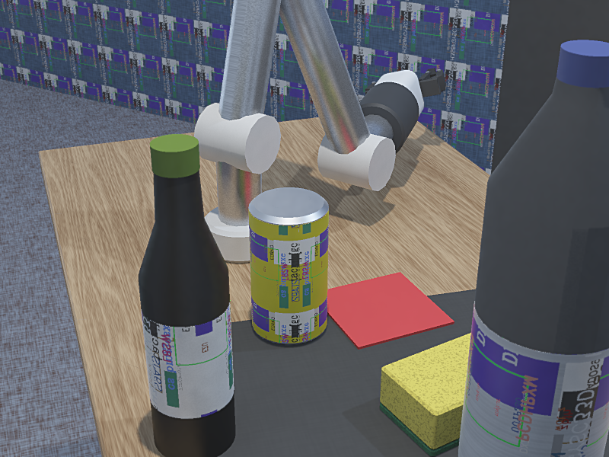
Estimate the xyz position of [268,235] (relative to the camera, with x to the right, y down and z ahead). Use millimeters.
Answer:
(-29, 6, 697)

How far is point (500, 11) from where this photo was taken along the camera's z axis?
2.979 metres

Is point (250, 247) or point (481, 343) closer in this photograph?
point (481, 343)

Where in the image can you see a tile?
(383,310)

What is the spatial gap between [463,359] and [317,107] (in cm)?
33.6

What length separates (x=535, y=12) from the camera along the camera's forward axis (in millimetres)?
1233

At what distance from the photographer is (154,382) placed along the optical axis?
0.598 meters

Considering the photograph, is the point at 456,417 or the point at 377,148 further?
the point at 377,148

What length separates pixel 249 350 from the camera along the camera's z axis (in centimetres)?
73.9

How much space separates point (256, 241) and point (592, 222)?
12.98 inches

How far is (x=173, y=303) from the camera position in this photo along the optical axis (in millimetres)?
557

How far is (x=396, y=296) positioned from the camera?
2.663 ft

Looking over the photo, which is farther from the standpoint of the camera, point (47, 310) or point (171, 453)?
point (47, 310)

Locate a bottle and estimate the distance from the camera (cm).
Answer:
(186,311), 56.0 cm

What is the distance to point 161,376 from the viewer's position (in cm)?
58.9

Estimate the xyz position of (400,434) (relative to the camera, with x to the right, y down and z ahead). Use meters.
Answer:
(0.071, 0.152, 0.645)

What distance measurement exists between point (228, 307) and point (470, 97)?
8.887 ft

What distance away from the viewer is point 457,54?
312.2cm

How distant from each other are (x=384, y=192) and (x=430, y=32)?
2.246m
